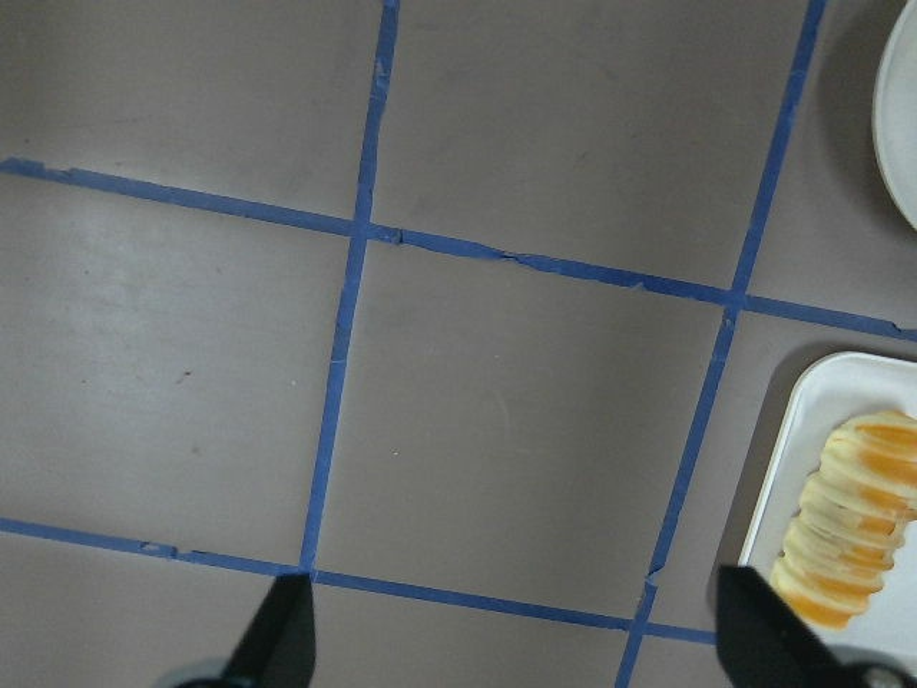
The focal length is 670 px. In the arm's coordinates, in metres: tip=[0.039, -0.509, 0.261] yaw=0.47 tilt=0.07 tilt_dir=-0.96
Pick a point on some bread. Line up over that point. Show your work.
Bread: pixel (857, 502)
Going straight down, the gripper lands at: (476, 360)
Offset right in the image ≈ 0.230 m
Offset up in the image ≈ -0.088 m
Image right, in the arm's axes = (cos(yaw), sin(yaw)) = (cos(0.47), sin(0.47)) = (0.892, 0.453)
Image up, in the arm's axes = (-sin(yaw), cos(yaw)) = (-0.453, 0.892)
Move = offset right · image right + offset up · image up = 0.230 · (0.892, 0.453) + (-0.088) · (-0.453, 0.892) = (0.245, 0.026) m
Goal = tip + move = (0.039, -0.509) + (0.245, 0.026) = (0.284, -0.483) m
Distance to move = √(0.245² + 0.026²) = 0.246 m
Lined up already (within 0.02 m)? 0.246 ≥ 0.02, so no
